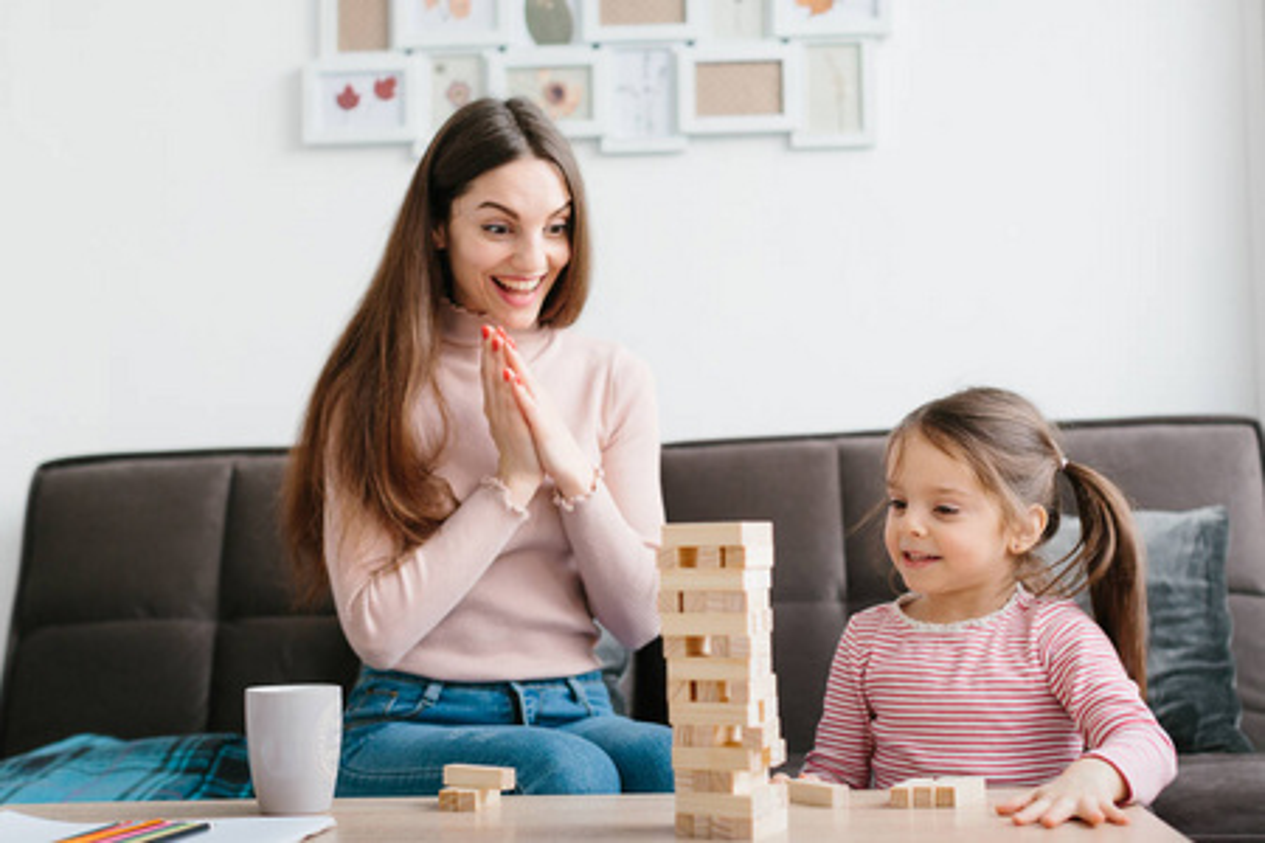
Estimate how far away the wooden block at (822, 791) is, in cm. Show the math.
Opposite edges: (787, 791), (849, 797)
Physical size ≈ 5.0 cm
Apparent size = sqrt((849 - 787)^2 + (797 - 791)^2) = 62 px
Focal length ≈ 1420 px
Distance = focal length * physical size / apparent size = 1420 * 5.0 / 62 = 114.5 cm
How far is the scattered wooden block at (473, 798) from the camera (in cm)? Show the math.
Opposite edges: (437, 799), (500, 799)
Physical size ≈ 5.1 cm
Apparent size = 500 - 437 = 63 px
Distance = focal length * physical size / apparent size = 1420 * 5.1 / 63 = 115.0 cm
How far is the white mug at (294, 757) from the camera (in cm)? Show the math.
Opposite edges: (293, 684), (293, 815)
Physical size ≈ 10.6 cm
Apparent size = 815 - 684 = 131 px
Distance = focal length * physical size / apparent size = 1420 * 10.6 / 131 = 114.9 cm
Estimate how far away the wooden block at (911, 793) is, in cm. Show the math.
Opposite edges: (889, 794), (934, 793)
Physical size ≈ 3.5 cm
Apparent size = sqrt((934 - 889)^2 + (794 - 793)^2) = 45 px
Distance = focal length * physical size / apparent size = 1420 * 3.5 / 45 = 110.4 cm
